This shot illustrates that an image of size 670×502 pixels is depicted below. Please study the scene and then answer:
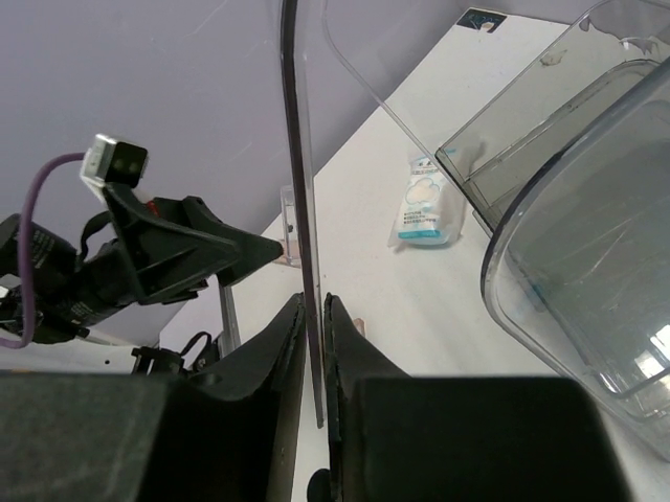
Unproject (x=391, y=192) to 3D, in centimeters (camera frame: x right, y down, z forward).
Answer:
(8.7, -10.1, 64.4)

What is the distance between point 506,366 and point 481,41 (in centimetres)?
53.6

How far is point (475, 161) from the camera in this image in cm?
36.0

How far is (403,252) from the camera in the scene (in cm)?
56.2

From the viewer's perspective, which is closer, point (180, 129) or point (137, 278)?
point (137, 278)

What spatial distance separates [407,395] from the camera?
3.6cm

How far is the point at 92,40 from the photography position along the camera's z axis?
2.066 ft

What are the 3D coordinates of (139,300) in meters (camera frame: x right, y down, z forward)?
(-0.148, 0.033, 0.309)

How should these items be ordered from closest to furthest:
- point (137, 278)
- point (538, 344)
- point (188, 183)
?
1. point (137, 278)
2. point (538, 344)
3. point (188, 183)

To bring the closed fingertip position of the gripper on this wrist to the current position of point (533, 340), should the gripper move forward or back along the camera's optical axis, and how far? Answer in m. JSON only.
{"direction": "forward", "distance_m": 0.237}

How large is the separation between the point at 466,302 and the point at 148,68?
0.624 metres

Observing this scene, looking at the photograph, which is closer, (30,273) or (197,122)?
(30,273)

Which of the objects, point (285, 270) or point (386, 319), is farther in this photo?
point (285, 270)

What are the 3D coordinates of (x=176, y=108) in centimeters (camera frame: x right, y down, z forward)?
(-28.1, -26.4, 72.1)

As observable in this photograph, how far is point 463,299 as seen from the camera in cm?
46.3

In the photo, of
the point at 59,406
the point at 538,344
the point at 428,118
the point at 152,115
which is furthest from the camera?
the point at 152,115

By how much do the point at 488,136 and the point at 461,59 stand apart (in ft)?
1.313

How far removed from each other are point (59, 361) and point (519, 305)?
61.1 cm

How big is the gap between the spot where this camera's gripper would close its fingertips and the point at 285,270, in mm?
607

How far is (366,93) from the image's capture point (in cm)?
80.8

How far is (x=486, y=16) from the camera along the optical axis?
0.682 metres

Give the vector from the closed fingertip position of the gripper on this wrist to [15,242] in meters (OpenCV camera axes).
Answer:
(-0.246, -0.028, 0.169)

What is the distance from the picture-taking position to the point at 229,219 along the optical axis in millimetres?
869

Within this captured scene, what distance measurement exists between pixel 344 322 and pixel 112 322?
38.85 inches

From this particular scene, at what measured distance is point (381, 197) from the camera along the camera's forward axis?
0.653 metres

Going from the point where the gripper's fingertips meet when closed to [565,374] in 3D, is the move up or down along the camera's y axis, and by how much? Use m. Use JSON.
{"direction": "down", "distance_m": 0.087}

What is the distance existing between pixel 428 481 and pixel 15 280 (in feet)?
1.332
